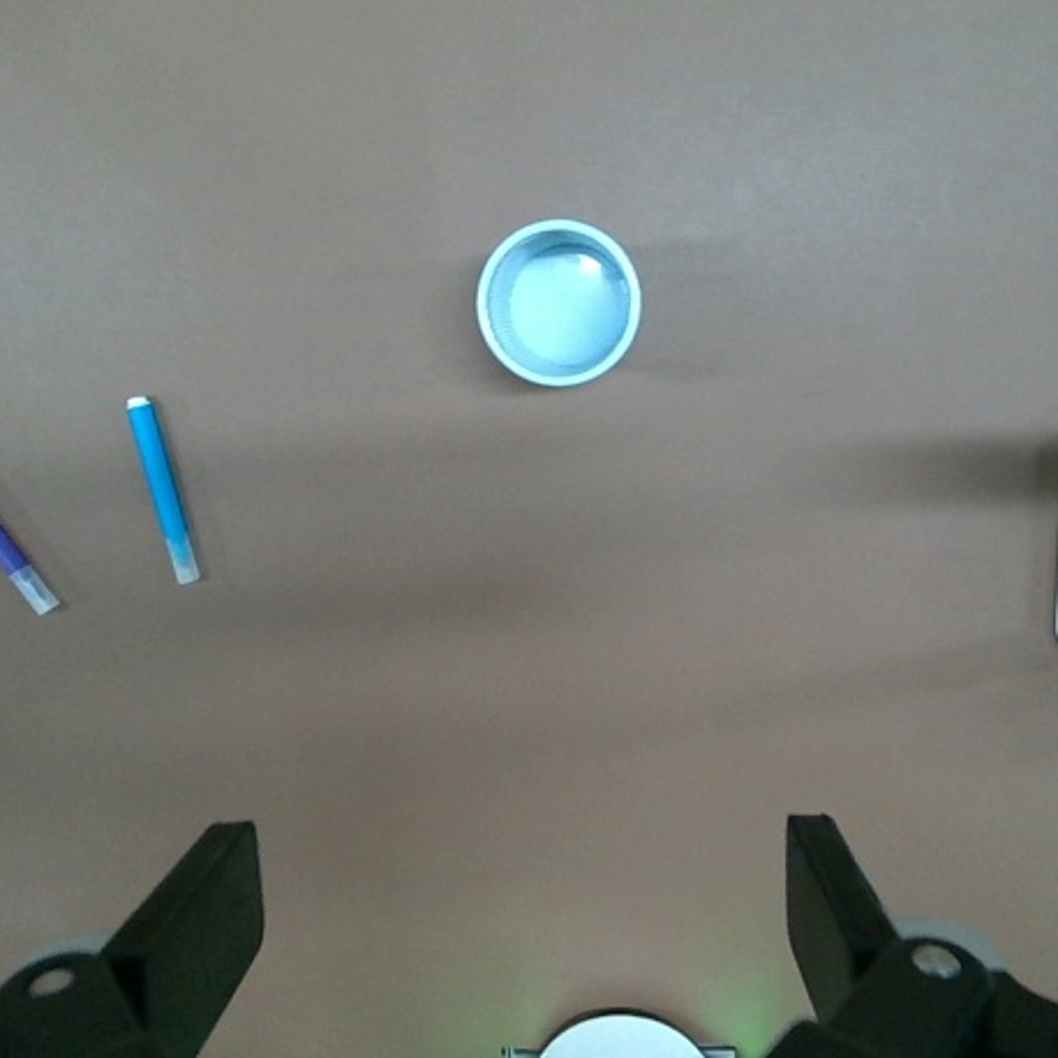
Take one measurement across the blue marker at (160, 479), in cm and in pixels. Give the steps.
Physical span ≈ 13.1 cm
Opposite edges: (137, 399), (190, 580)
Span in the image = √((190 − 137)² + (580 − 399)²) = 189 px
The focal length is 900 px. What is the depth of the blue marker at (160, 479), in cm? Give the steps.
Depth = focal length × physical span ÷ span in the image = 900 × 13.1 ÷ 189 = 62.4 cm
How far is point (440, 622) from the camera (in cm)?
64.1
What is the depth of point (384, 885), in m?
0.692
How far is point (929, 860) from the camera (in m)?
0.672
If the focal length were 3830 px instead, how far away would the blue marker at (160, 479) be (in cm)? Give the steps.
Depth = focal length × physical span ÷ span in the image = 3830 × 13.1 ÷ 189 = 265.5 cm
